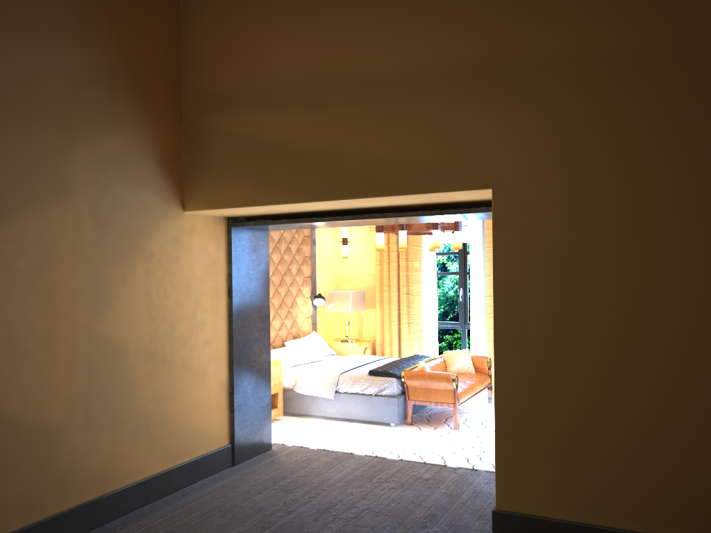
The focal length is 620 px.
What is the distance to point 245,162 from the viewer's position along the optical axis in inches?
184

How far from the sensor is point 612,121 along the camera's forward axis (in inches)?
139

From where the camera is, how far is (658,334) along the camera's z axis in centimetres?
343

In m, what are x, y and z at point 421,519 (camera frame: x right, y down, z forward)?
(0.45, 1.64, 4.20)

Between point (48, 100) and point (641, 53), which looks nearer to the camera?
point (641, 53)

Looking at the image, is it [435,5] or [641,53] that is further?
[435,5]

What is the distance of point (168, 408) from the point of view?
476 centimetres

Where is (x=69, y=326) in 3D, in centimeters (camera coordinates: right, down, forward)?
(-185, 30, 397)

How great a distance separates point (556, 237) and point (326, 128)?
1761mm

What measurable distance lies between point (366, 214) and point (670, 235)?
254 centimetres

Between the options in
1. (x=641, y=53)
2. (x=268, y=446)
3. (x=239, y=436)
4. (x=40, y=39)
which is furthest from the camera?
(x=268, y=446)

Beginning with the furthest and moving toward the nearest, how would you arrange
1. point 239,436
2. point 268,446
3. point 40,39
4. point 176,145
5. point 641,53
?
point 268,446 → point 239,436 → point 176,145 → point 40,39 → point 641,53

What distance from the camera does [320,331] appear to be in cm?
933

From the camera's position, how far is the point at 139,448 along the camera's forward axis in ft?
14.8

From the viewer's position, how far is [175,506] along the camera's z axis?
14.7ft

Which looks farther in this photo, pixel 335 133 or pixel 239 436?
pixel 239 436

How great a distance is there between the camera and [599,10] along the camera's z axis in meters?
3.55

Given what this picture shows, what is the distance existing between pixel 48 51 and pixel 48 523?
9.65 ft

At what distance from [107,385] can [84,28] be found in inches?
94.7

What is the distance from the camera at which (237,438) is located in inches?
216

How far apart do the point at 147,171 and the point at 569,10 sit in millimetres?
3074

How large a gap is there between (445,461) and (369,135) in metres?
2.96

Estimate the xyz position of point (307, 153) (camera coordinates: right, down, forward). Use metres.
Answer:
(-0.34, -0.90, 4.42)
